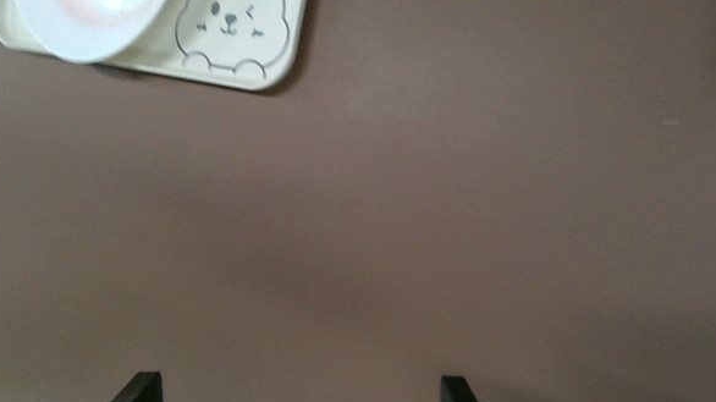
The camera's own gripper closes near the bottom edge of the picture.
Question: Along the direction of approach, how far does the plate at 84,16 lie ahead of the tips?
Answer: 31.7 centimetres

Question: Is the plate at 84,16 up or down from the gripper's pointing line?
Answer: up

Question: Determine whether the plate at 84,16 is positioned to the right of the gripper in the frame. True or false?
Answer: false

